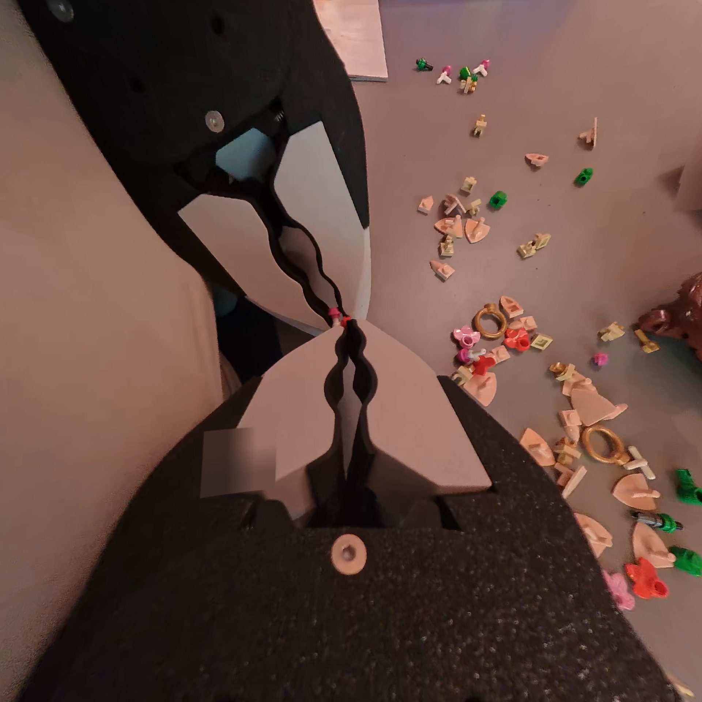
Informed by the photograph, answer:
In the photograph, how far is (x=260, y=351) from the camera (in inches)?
6.43

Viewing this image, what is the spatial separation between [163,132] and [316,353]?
0.088m

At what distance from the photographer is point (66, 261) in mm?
89

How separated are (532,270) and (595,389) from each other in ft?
0.268

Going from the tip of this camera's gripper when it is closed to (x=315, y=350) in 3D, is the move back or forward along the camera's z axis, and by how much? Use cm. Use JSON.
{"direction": "back", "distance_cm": 3.7}

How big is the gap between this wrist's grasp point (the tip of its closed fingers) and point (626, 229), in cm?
22.0

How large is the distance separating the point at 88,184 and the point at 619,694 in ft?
0.551

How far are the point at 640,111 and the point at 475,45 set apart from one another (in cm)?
16.0

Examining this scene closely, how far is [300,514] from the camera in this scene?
7.4cm

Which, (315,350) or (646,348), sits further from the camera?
(646,348)

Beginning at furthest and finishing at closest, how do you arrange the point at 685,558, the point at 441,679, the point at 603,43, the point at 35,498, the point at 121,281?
the point at 603,43 → the point at 685,558 → the point at 121,281 → the point at 35,498 → the point at 441,679

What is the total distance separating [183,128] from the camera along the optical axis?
0.097 meters

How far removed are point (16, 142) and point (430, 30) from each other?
14.57 inches

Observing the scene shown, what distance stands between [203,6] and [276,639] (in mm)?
147

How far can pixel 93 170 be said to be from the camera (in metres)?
0.100

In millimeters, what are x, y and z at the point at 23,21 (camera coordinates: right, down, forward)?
(-96, -97, 87)

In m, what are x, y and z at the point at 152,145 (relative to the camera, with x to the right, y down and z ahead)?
(-0.066, -0.069, 0.098)

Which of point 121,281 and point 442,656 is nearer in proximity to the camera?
point 442,656

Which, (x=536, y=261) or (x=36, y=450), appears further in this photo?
(x=536, y=261)

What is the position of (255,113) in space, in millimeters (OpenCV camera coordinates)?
(-31, -79, 97)

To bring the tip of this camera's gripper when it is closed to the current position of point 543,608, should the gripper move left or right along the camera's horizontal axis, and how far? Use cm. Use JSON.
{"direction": "right", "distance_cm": 3.0}

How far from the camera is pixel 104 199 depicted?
0.102 m

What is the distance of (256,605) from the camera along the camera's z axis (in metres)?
0.044

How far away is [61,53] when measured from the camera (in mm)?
84

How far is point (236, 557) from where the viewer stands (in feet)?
0.160

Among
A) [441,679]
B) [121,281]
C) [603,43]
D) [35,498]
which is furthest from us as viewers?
[603,43]

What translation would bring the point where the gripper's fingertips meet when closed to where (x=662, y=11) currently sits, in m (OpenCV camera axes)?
(0.347, -0.366, 0.183)
